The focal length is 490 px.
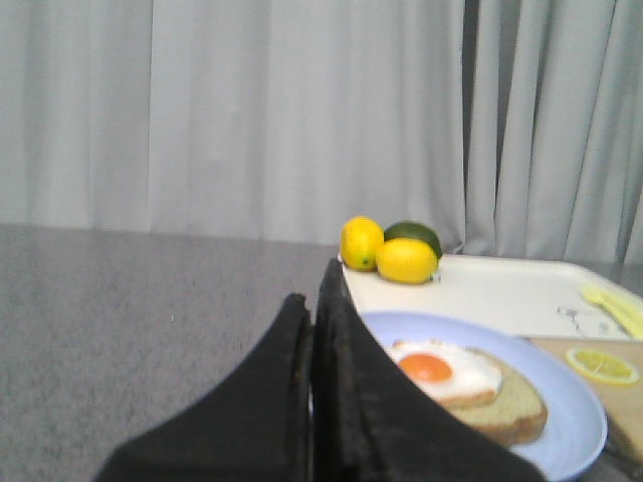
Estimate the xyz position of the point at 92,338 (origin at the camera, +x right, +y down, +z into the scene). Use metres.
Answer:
(-0.206, 0.108, 0.447)

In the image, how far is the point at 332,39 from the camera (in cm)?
75.3

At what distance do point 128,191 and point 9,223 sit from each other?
19.5 cm

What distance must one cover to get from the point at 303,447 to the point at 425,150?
761mm

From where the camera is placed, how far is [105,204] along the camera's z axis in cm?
78.7

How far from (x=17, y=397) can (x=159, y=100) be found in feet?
1.651

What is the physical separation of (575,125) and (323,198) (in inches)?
16.78

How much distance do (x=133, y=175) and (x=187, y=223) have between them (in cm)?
11.2

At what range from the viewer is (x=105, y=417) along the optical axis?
0.340m

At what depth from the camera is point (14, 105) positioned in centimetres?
74.3

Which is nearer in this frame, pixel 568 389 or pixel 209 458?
pixel 209 458

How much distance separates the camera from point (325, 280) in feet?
0.430

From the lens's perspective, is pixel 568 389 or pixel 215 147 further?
pixel 215 147

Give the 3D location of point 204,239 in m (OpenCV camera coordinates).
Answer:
(-0.191, 0.034, 0.799)

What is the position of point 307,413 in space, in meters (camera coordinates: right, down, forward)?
(-0.003, 0.036, 0.090)

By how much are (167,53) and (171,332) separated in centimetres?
45.3

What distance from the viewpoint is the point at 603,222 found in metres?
0.863

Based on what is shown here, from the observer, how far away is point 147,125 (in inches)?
29.88

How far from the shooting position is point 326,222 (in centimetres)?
82.3

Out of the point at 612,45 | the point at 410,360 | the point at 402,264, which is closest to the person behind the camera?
the point at 410,360

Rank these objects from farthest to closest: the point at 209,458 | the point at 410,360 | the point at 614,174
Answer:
1. the point at 614,174
2. the point at 410,360
3. the point at 209,458

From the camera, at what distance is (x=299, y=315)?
11.0 centimetres
